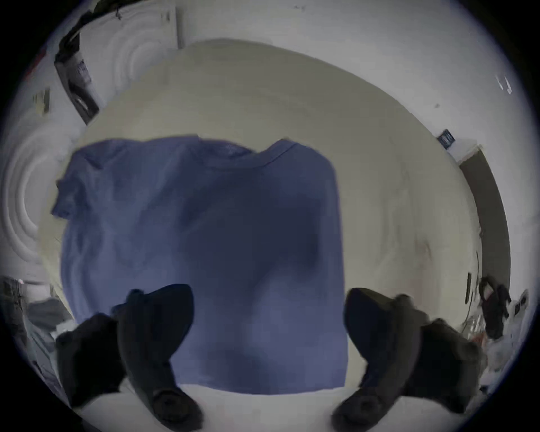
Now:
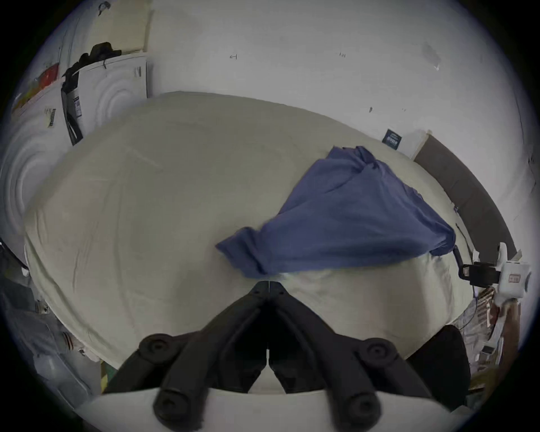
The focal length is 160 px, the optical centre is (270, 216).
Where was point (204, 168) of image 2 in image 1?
[354, 217]
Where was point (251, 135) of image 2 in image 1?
[370, 147]
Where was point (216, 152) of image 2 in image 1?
[354, 182]
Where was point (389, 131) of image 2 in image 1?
[446, 131]
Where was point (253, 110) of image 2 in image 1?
[342, 87]
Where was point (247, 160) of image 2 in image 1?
[383, 202]
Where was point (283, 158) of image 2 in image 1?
[403, 194]
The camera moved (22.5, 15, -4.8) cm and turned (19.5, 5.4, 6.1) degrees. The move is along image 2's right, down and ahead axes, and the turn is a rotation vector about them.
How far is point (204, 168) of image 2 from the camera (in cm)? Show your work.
Match in image 1: (354, 217)
Lens distortion: too large to triangulate
Depth by eye: about 26.5 cm
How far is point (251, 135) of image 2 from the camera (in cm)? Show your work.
Match in image 1: (370, 147)
Lens distortion: too large to triangulate
Depth by eye: about 38.6 cm
